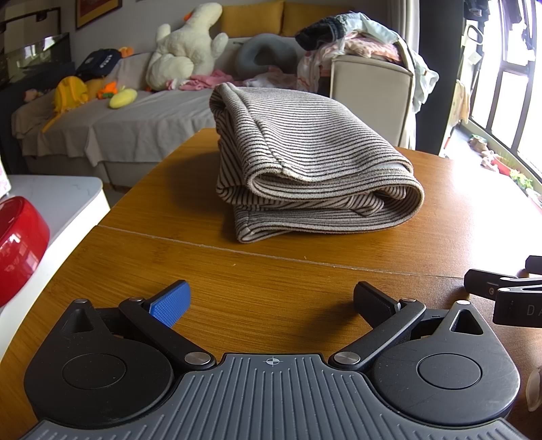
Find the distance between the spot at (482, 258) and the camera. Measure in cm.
17.5 cm

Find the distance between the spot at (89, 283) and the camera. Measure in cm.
15.2 cm

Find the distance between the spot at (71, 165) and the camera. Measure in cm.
109.4 cm

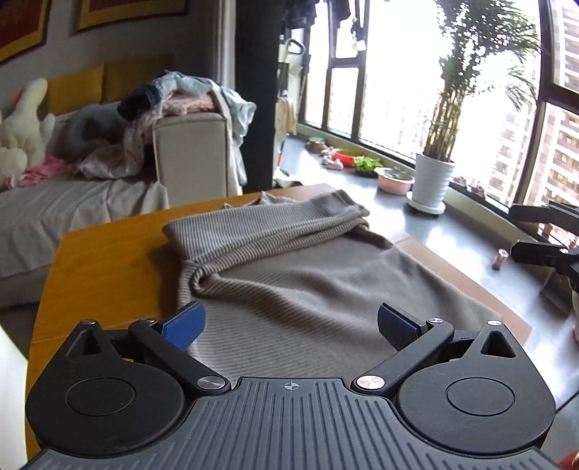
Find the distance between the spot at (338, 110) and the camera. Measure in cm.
309.4 cm

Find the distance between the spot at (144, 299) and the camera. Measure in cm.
28.1 cm

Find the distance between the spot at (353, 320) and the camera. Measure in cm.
26.0 cm

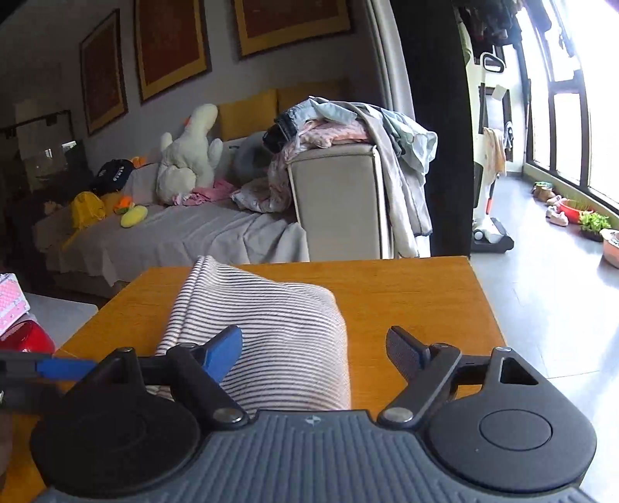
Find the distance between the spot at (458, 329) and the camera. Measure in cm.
26.1 cm

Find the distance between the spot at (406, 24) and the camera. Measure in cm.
80.9 cm

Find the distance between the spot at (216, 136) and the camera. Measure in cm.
149.3 cm

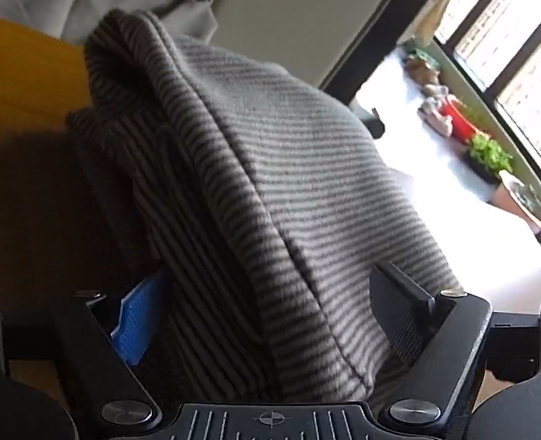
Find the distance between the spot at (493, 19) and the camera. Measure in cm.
292.8 cm

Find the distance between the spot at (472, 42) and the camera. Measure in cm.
307.8 cm

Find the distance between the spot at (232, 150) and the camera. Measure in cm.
15.6 cm

